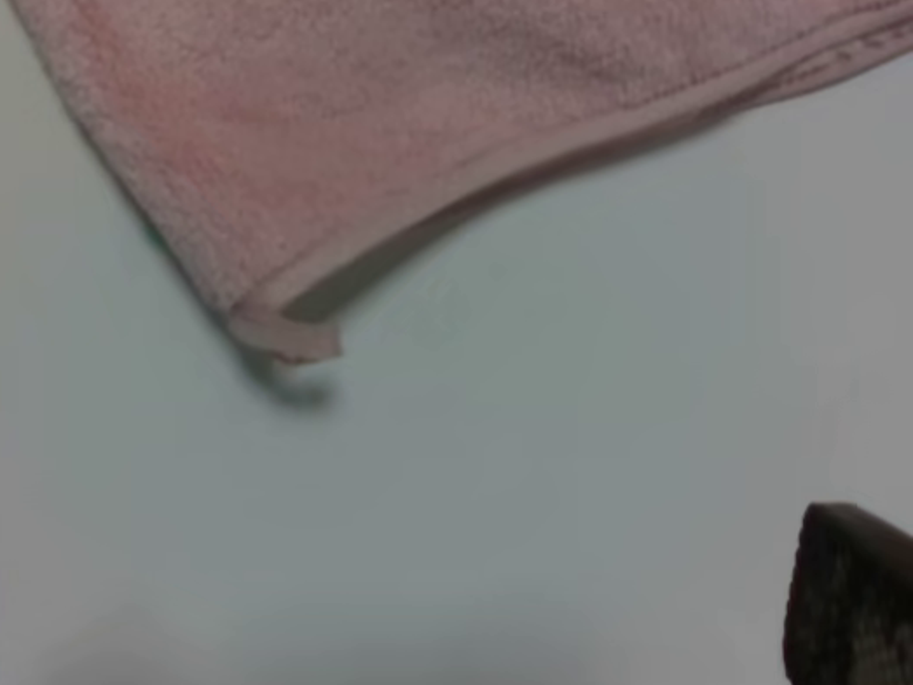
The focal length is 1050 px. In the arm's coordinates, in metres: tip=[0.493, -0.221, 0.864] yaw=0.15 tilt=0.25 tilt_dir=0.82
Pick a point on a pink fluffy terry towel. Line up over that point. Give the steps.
Pink fluffy terry towel: pixel (302, 74)
Where the gripper would land: (274, 362)
Error right in the picture ≈ 0.010 m
Error up in the picture ≈ 0.057 m
Picture right, in the arm's axes = (cos(yaw), sin(yaw)) = (cos(0.15), sin(0.15)) = (0.989, 0.149)
Picture up, in the arm's axes = (-sin(yaw), cos(yaw)) = (-0.149, 0.989)
Move = error right * picture right + error up * picture up = 0.010 * (0.989, 0.149) + 0.057 * (-0.149, 0.989) = (0.001, 0.058) m
New position = tip + move = (0.493, -0.221) + (0.001, 0.058) = (0.494, -0.163) m
Length of the move = sqrt(0.001^2 + 0.058^2) = 0.058 m
Already lined up (within 0.02 m)? 0.058 >= 0.02, so no
